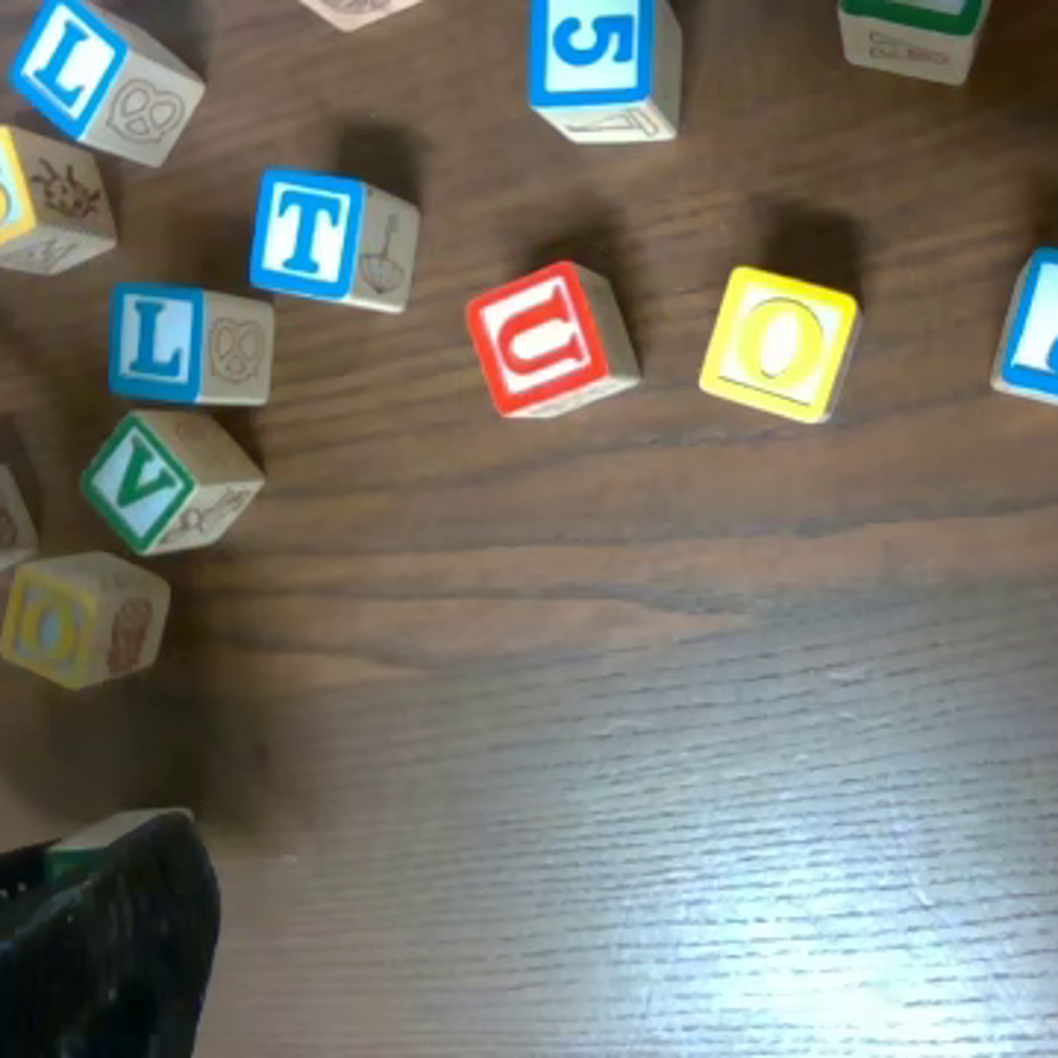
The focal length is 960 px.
Prompt: If the image were flipped top to bottom before planning, on which side, right or left, would the yellow block at x=786, y=321 appear?
Response: right

Prompt: If the yellow-topped cube at x=16, y=180 and the yellow block at x=786, y=321 traded places, would the yellow block at x=786, y=321 end up to the right or left of the yellow-topped cube at x=16, y=180?
Response: left

